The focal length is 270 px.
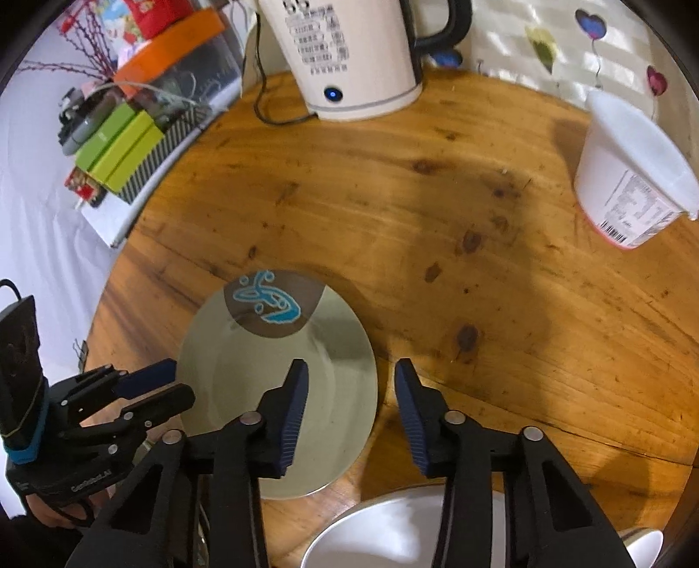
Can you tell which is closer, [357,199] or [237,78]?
[357,199]

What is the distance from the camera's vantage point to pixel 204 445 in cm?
6.6

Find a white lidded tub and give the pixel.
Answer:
(628, 174)

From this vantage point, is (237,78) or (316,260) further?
(237,78)

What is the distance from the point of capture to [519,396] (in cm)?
12.8

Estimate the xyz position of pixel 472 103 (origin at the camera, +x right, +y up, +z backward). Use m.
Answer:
(0.139, 0.216, -0.219)

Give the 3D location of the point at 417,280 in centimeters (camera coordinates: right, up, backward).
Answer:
(4.4, 1.0, -16.9)

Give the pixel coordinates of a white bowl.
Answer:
[393,533]

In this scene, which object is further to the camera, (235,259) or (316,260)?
(235,259)

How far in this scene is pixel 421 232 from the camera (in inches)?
7.09

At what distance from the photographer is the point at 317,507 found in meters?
0.134

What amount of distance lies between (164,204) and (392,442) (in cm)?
38.4

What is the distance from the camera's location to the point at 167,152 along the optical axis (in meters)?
0.355

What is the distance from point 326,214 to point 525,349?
0.174 meters

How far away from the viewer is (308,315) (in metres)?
0.164

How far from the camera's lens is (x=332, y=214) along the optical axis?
204 millimetres

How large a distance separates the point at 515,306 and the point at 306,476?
164mm

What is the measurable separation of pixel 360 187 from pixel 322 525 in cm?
25.4

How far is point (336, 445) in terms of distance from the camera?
0.132 meters
